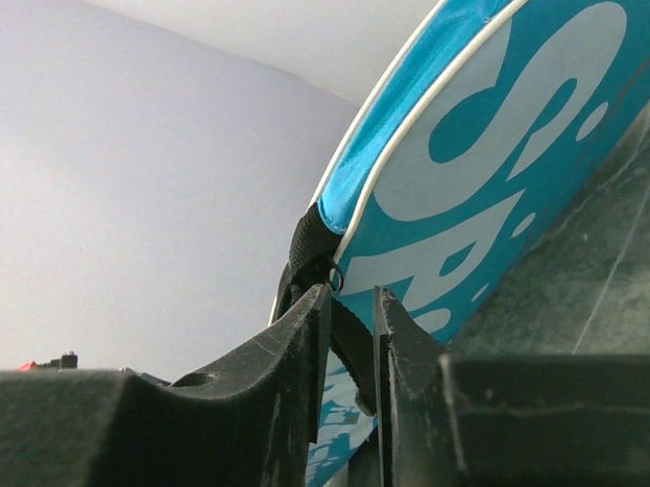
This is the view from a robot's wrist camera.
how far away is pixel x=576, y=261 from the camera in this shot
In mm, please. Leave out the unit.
298
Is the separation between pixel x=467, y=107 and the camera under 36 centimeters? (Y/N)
Y
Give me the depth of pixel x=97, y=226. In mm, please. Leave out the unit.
861
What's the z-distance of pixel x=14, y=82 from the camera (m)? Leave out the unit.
0.850
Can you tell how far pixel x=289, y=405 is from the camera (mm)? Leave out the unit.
79
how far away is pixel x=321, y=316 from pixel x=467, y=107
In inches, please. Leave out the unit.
3.4
